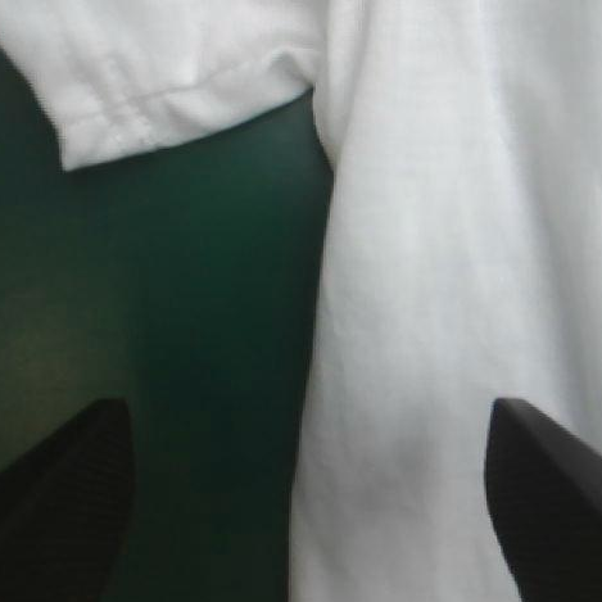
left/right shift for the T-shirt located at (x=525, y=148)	4.5 cm right.
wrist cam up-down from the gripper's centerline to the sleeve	6.4 cm up.
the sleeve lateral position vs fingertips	3.9 cm left.
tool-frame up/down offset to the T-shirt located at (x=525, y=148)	4.9 cm up.
